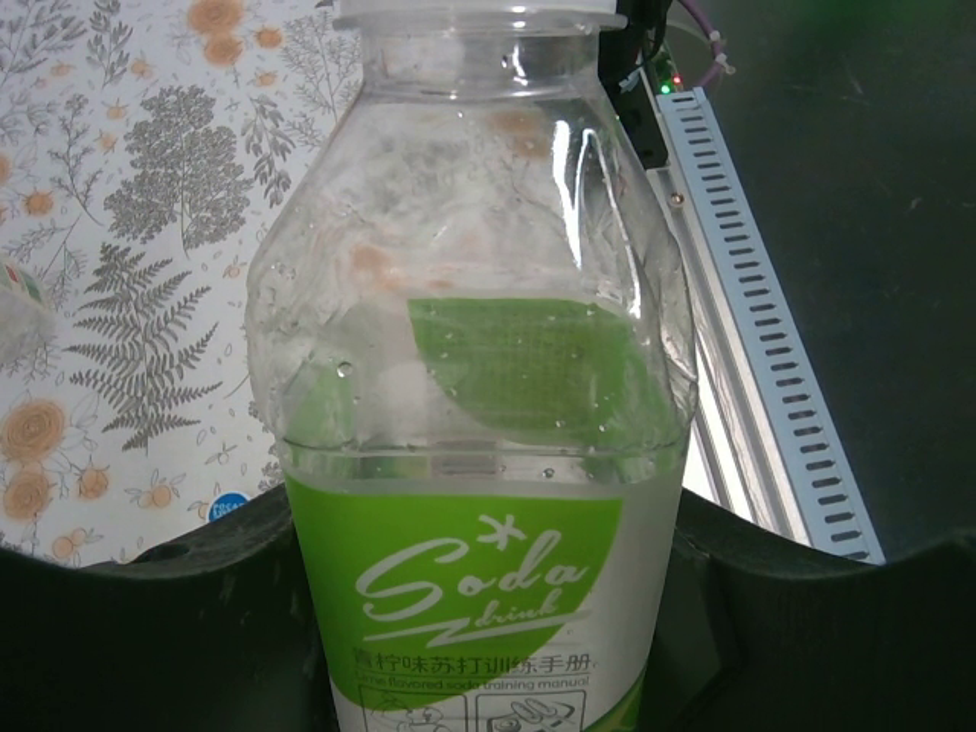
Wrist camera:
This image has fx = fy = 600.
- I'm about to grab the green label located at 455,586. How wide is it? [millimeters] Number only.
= 36
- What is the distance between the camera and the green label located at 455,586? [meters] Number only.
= 0.072
